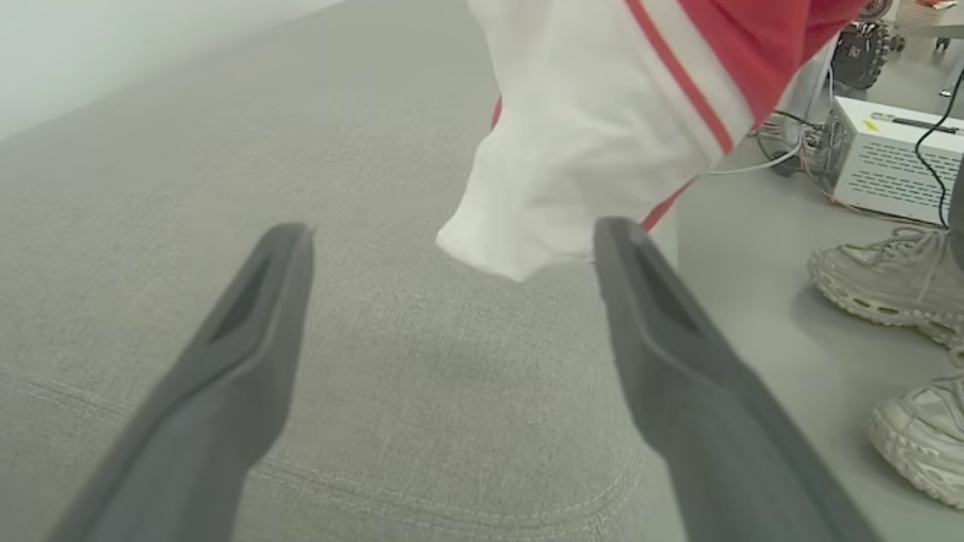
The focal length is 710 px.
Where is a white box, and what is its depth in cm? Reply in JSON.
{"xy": [879, 181], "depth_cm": 128.0}
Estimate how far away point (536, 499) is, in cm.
32.2
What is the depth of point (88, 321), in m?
0.371
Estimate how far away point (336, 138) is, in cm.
55.1
